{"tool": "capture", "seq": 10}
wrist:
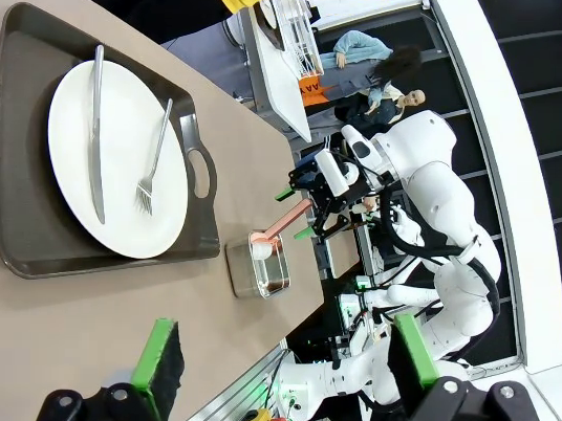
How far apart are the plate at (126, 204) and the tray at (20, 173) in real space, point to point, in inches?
Approximately 5.8 inches
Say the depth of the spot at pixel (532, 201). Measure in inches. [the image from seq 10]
Approximately 152.6 inches
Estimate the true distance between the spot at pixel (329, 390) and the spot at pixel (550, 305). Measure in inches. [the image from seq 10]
Approximately 165.4 inches
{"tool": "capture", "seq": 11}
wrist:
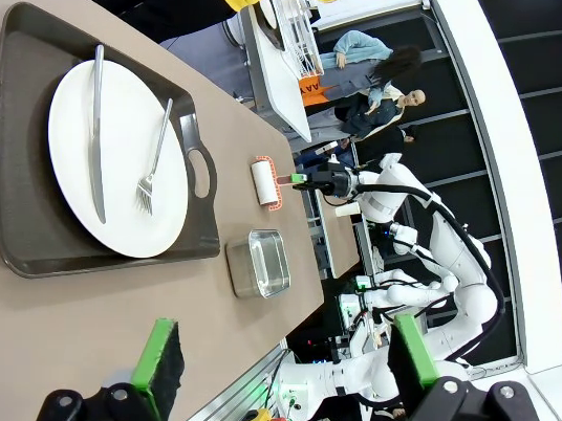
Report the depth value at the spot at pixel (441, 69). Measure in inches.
Approximately 174.8 inches
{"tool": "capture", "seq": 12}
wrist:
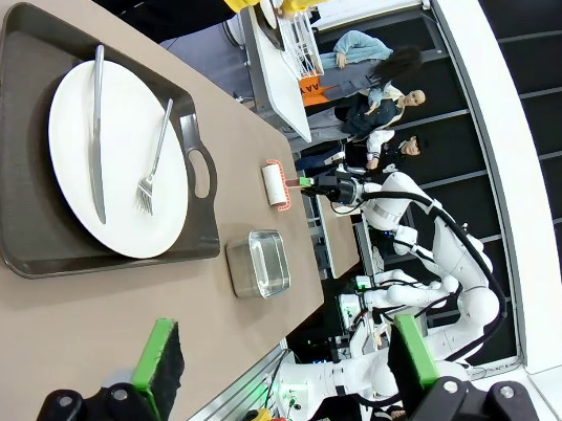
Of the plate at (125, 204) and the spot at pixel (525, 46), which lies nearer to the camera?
The plate at (125, 204)
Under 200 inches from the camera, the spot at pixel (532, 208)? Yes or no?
Yes
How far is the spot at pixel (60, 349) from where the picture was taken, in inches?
Approximately 11.8 inches
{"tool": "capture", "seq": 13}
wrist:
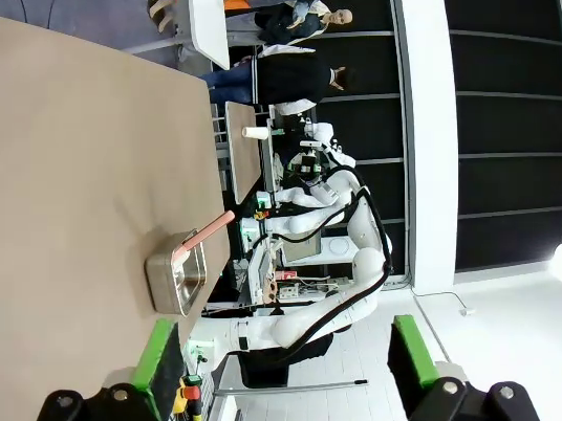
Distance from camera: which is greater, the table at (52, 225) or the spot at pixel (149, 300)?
The spot at pixel (149, 300)
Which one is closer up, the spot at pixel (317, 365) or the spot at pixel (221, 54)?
The spot at pixel (221, 54)
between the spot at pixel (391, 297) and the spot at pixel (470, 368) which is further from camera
The spot at pixel (391, 297)
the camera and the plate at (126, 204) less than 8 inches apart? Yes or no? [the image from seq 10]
No
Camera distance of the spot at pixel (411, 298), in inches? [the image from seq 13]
Approximately 187.1 inches
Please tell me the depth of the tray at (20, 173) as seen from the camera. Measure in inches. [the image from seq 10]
Approximately 11.9 inches
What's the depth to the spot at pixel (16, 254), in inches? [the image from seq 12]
Approximately 11.0 inches
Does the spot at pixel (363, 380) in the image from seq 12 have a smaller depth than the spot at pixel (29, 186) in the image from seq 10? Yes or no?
No
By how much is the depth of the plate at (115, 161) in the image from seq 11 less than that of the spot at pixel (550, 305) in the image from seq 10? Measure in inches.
130.8 inches
